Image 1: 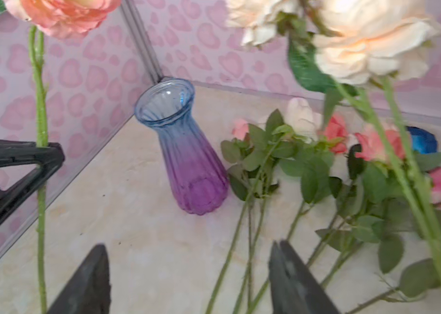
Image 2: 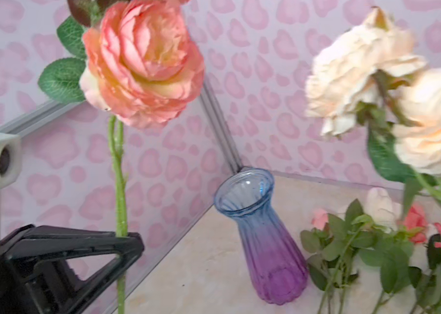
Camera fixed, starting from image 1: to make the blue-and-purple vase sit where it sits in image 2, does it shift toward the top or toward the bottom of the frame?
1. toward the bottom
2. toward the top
1.
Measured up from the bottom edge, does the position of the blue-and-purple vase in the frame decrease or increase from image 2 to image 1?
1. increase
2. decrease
1.
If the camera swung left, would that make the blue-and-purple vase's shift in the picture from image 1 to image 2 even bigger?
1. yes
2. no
1.
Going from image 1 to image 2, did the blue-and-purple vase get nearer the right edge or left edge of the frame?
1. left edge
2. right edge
2.
